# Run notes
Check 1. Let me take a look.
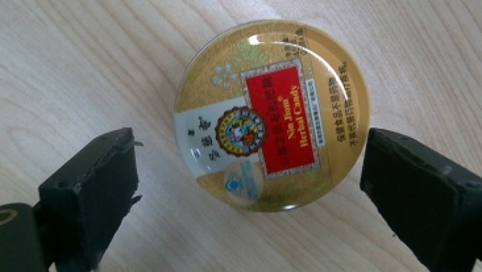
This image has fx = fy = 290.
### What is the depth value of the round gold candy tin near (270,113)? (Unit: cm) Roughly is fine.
Around 10 cm.

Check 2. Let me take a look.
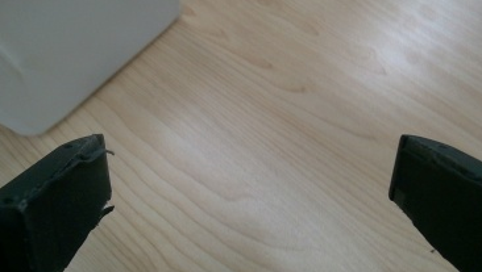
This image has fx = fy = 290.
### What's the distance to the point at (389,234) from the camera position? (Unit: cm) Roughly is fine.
Roughly 20 cm from the viewpoint.

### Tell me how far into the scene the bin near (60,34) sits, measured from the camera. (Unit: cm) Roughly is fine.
The camera is 15 cm from the bin near (60,34).

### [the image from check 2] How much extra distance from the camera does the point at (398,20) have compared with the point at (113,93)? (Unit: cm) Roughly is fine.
Approximately 7 cm.

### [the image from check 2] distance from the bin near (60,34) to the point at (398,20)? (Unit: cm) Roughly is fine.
roughly 28 cm

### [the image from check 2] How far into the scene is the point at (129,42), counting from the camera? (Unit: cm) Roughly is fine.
About 20 cm from the camera.

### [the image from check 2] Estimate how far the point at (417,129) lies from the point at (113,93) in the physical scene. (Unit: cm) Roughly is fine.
~24 cm

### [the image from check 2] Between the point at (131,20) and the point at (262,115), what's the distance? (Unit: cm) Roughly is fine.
Around 11 cm, point to point.

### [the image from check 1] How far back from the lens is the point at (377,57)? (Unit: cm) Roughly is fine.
12 cm.

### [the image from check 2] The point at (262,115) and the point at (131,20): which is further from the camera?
The point at (262,115) is farther.

